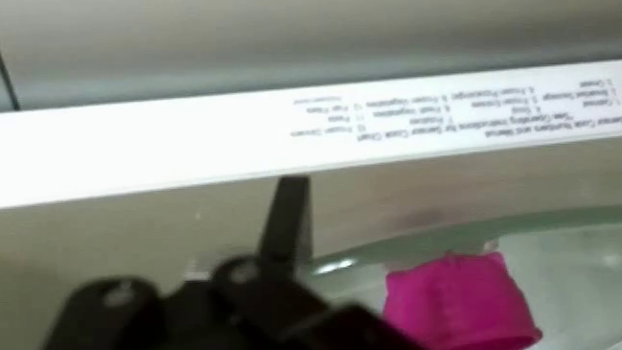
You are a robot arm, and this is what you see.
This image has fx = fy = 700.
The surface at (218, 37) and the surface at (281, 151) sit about 5.2 centimetres from each other.
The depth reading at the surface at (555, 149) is 24.1 centimetres.
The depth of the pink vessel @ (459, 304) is 24.5 centimetres.
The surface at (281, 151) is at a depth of 22.8 centimetres.
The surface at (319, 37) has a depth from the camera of 25.8 centimetres.
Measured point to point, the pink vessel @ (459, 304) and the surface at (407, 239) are 2.9 centimetres apart.
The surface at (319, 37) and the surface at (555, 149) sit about 9.4 centimetres from each other.
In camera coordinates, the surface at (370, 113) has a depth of 23.6 centimetres.
